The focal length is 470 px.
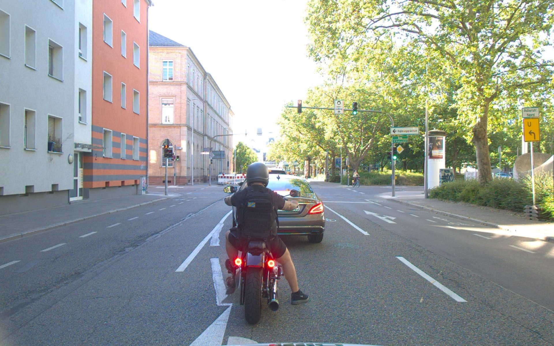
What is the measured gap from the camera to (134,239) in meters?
10.8

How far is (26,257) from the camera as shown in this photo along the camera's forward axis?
8.67 metres

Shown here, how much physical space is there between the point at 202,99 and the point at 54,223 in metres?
46.3

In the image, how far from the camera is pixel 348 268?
24.9 ft

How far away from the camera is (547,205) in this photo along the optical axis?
1476 cm

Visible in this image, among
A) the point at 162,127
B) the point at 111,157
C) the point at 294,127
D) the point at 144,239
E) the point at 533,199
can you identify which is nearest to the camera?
the point at 144,239

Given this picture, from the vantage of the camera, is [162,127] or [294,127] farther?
[294,127]

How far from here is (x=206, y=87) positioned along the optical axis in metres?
60.6

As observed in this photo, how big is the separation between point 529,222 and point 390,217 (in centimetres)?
428

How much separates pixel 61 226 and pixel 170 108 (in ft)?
119

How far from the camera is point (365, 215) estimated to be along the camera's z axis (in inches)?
657

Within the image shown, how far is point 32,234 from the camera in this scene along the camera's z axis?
11.8 m

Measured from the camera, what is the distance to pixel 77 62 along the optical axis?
20175 millimetres

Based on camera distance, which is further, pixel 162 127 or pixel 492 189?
pixel 162 127

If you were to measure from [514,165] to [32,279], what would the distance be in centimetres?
1740

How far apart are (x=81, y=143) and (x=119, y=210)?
3993mm

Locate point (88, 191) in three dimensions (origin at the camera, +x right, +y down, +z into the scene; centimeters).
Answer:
(-908, 93, 2189)

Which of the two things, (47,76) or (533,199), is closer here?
(533,199)

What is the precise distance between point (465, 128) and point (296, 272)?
18218 millimetres

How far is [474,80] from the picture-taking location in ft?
63.7

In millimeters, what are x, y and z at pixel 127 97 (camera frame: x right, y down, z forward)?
(-8911, -3986, 26979)

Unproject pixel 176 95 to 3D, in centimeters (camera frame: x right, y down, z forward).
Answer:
(-1088, -737, 4818)

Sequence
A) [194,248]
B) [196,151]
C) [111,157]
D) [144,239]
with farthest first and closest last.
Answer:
[196,151]
[111,157]
[144,239]
[194,248]
